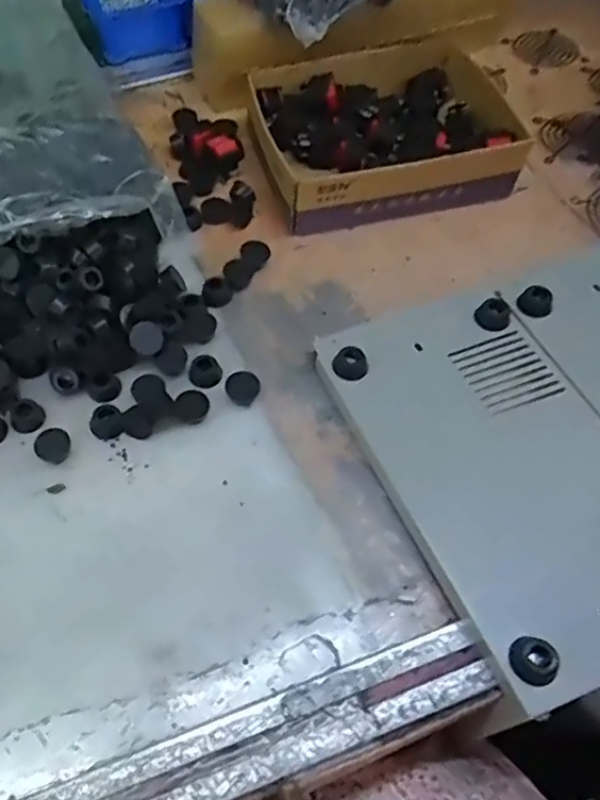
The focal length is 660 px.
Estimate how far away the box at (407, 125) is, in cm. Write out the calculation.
Endpoints: (264, 163), (518, 116)
Physical span ≈ 22.8 cm
Apparent span = sqrt((518 - 264)^2 + (163 - 116)^2) = 258 px
Distance = focal length * physical span / apparent span = 660 * 22.8 / 258 = 58.3 cm
